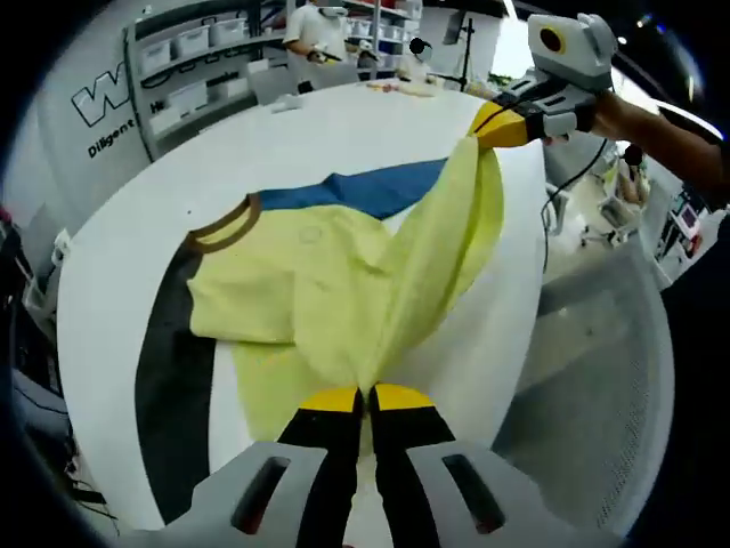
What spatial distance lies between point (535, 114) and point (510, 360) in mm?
245

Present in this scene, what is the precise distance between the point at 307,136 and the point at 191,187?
32.8 cm

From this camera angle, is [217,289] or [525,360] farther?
[217,289]

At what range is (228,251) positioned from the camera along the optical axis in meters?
0.30

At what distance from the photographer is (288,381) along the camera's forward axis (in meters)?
0.20

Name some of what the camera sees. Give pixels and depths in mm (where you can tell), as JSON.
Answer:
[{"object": "garment", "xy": [342, 284], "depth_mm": 275}, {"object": "template", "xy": [160, 377]}]

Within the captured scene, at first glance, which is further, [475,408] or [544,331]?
[544,331]

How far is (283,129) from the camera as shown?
60.6 centimetres

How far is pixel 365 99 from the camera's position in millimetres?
860

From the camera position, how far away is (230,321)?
0.23 m

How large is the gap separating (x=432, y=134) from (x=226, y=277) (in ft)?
2.12

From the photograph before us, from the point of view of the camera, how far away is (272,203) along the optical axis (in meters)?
0.36

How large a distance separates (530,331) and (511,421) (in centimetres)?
11.4

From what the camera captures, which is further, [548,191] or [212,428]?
[548,191]

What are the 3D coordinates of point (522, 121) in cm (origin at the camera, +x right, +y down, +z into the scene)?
(11.8, -11.6, 13.0)

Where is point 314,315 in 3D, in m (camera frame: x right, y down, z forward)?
(-0.058, 0.044, 0.249)

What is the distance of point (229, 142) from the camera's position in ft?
1.88

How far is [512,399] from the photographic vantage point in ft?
0.66
